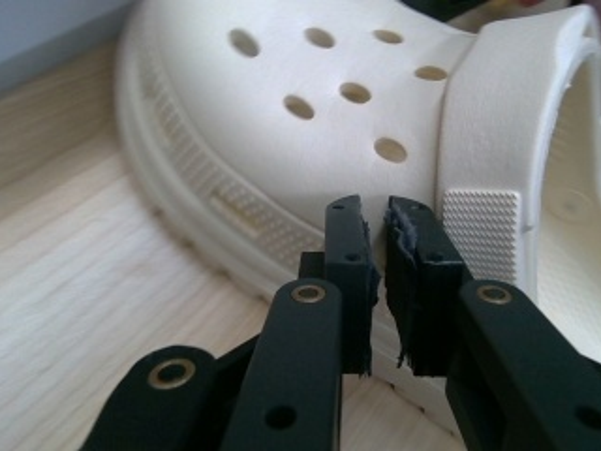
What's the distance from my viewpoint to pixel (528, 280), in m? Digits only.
0.095
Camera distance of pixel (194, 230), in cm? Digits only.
14.6
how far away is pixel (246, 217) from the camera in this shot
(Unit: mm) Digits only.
121
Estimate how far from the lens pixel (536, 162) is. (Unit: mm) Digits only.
88
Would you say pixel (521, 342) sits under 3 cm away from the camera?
no
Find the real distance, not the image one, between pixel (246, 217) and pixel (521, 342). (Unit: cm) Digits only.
8.2
